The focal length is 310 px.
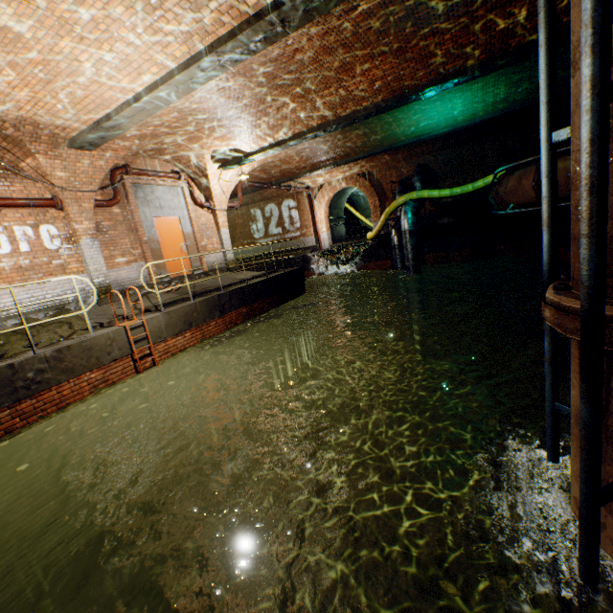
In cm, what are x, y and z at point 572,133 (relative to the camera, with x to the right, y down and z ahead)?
(153, -100, 177)

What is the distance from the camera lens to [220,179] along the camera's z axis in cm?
1208

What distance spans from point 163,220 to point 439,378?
1225cm

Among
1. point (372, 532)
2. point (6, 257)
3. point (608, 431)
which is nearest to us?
point (608, 431)

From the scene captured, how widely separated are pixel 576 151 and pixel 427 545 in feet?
23.8

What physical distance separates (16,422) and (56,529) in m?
2.25

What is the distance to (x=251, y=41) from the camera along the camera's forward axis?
4789 mm

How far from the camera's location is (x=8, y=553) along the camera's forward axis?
207 inches

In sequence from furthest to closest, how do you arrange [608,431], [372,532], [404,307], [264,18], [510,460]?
[404,307] → [372,532] → [264,18] → [510,460] → [608,431]

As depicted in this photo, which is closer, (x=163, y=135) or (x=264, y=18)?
(x=264, y=18)

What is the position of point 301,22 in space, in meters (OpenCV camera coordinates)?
(-0.08, -4.24, 4.57)

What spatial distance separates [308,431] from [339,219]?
59.9ft

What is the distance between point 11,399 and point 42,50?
18.8 feet

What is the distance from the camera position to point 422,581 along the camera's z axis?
18.3ft

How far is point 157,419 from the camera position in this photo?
24.8 ft

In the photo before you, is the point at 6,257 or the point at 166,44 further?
the point at 6,257

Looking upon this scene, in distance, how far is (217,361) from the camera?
9.58m

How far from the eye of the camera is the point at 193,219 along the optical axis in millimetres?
11656

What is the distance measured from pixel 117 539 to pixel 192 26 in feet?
31.9

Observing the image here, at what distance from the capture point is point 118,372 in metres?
6.98

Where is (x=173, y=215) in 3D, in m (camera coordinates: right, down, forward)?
(-4.74, -3.27, 10.95)

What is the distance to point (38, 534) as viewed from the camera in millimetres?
5629

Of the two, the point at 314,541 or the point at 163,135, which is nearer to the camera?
the point at 314,541
